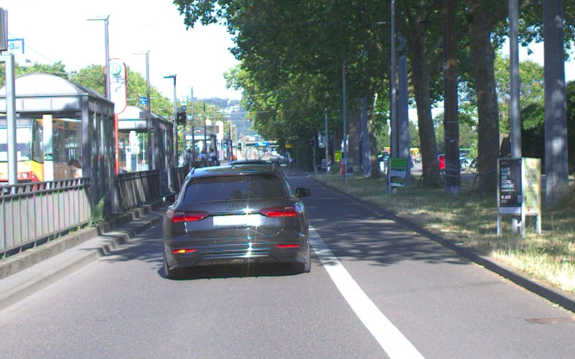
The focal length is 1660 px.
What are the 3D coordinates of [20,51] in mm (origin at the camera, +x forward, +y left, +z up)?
(23566, 3808, 1819)

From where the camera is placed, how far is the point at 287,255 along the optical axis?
19932mm

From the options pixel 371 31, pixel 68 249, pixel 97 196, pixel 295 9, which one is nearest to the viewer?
pixel 68 249

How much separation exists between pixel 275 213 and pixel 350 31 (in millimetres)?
52574

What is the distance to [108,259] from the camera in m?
26.5

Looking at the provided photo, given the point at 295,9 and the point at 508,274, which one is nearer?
the point at 508,274

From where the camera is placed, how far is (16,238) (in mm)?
21471

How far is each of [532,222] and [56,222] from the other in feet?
24.3

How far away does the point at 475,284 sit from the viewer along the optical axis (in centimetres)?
1907

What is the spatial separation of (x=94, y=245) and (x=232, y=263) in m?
9.38

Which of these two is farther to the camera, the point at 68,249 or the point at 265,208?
the point at 68,249

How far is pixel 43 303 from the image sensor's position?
18377 mm

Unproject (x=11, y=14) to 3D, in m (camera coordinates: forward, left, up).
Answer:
(23.37, 3.90, 2.33)

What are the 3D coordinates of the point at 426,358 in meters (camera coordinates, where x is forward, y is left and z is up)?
(12.54, -1.05, -1.35)

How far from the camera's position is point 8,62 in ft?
77.1

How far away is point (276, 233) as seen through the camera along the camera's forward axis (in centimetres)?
1987

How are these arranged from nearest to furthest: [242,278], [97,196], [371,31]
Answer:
[242,278], [97,196], [371,31]

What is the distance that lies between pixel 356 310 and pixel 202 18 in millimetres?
28809

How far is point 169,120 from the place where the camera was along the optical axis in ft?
173

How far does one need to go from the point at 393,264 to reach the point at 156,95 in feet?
97.5

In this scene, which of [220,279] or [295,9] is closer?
[220,279]

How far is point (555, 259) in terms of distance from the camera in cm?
2088

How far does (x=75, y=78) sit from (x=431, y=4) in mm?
30040
